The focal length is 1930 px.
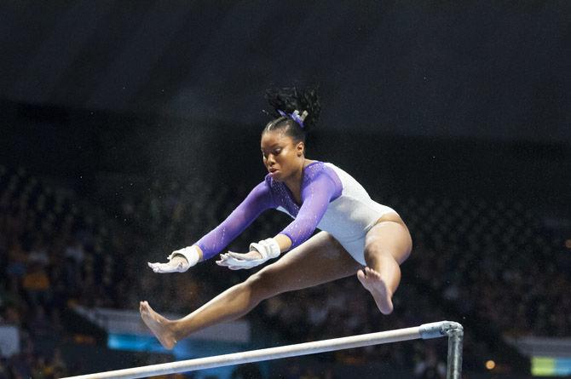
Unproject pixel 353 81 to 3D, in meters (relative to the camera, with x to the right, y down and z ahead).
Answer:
(0.67, -1.08, 19.19)

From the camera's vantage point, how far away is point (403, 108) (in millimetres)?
19578

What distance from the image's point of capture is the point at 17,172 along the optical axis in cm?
2034

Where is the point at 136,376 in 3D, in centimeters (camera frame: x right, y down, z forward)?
(-61, 77, 792)

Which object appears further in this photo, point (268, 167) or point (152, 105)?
point (152, 105)

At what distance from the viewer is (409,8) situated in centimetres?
1891

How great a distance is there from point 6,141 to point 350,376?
4.96 meters

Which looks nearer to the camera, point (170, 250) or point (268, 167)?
point (268, 167)

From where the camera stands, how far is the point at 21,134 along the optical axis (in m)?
20.4

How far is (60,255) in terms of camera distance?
1911 cm

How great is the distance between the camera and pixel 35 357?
1647cm

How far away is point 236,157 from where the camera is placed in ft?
66.6

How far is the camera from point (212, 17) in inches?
727

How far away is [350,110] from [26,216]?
11.4ft

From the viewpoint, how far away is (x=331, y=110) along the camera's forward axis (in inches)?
772

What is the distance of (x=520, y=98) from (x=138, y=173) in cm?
401

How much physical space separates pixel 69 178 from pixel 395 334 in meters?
13.8

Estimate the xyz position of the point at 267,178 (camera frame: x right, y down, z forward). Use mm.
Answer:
(-85, -51, 8922)

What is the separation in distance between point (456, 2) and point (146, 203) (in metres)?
4.05

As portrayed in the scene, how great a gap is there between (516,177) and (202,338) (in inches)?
186
